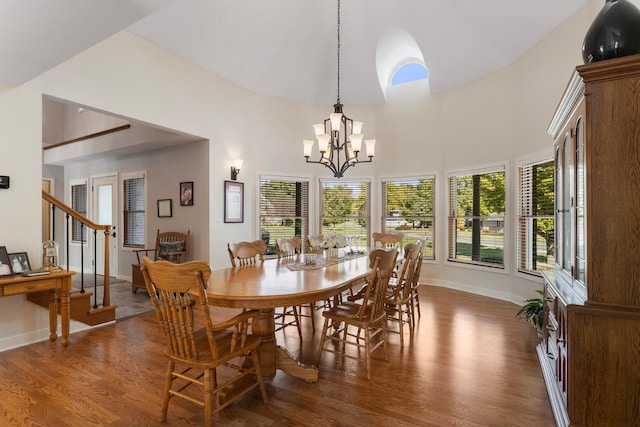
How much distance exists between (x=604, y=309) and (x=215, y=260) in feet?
15.8

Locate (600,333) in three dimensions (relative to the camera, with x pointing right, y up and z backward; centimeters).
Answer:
(140, -60, -172)

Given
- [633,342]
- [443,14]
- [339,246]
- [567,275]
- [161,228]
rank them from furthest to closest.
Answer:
1. [161,228]
2. [443,14]
3. [339,246]
4. [567,275]
5. [633,342]

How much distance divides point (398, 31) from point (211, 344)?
568 centimetres

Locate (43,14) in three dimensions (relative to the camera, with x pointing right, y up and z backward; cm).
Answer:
(-163, 117, -203)

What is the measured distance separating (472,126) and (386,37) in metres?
2.10

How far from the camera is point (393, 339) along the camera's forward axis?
3.46 metres

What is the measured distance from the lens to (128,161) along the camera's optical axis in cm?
661

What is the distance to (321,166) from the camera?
6676 millimetres

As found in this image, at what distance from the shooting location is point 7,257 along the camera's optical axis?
3156 mm

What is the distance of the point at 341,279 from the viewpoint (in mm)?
2646

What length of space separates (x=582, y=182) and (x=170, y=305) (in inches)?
95.7

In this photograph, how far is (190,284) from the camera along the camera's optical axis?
1835 millimetres

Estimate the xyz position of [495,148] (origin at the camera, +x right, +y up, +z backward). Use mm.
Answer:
(2657, 984, -5215)

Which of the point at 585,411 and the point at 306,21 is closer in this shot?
the point at 585,411

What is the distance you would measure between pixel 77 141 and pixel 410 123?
642 centimetres

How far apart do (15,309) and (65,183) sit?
18.3 feet

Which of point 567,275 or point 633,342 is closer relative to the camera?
point 633,342

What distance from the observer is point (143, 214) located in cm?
643

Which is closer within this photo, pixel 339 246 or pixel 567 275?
pixel 567 275

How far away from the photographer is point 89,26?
2.16m

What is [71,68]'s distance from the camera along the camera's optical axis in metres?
3.63

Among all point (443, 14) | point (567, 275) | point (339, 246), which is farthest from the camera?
point (443, 14)
